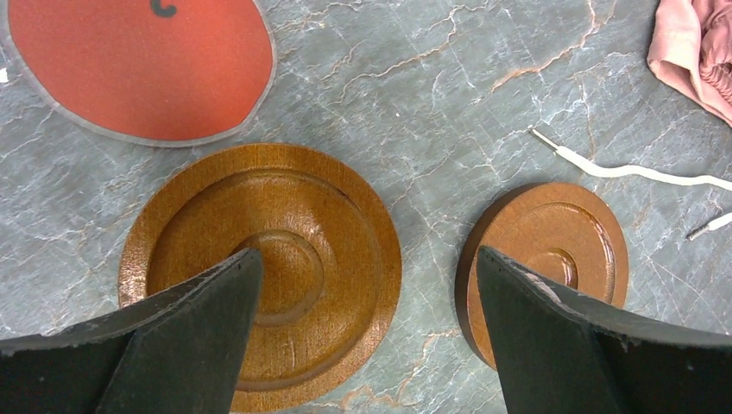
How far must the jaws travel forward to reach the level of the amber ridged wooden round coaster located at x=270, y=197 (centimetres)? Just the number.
1.7

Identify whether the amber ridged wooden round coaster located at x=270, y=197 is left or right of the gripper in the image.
left

